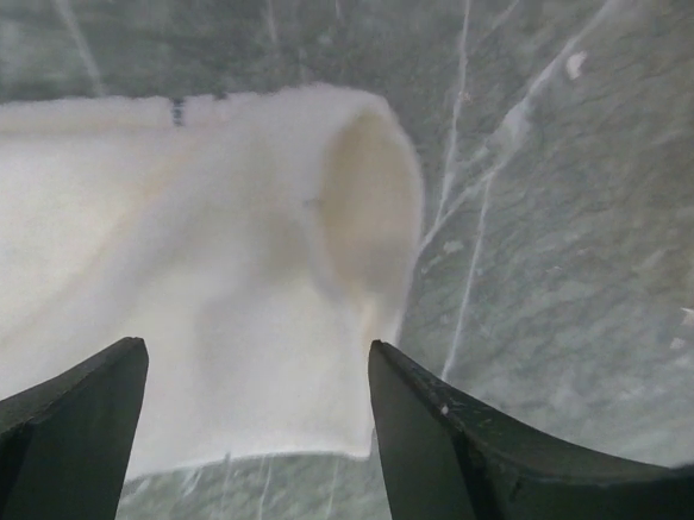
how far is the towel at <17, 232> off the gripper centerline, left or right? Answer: left by 0.090 meters
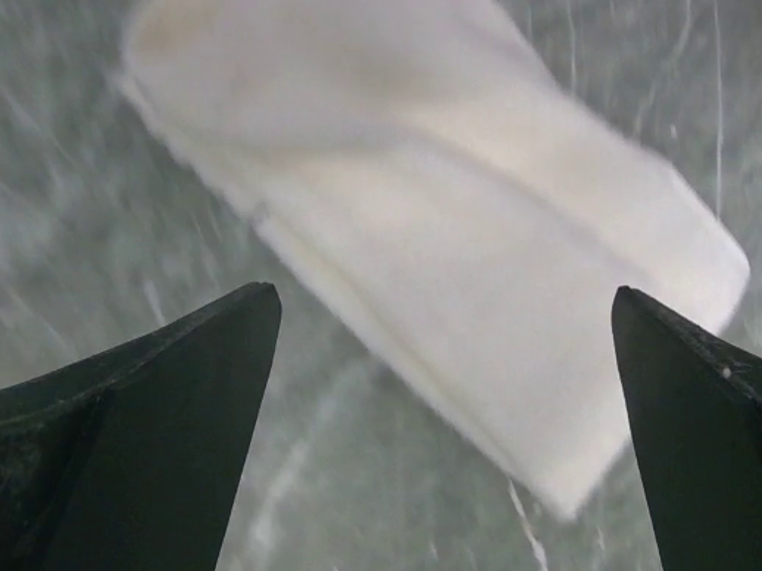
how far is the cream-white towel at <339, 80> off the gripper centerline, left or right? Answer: left by 0.052 meters
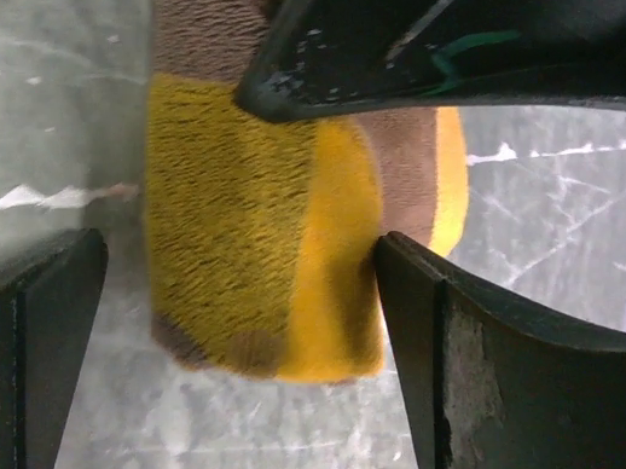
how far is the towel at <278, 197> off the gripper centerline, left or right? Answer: right by 0.011 meters
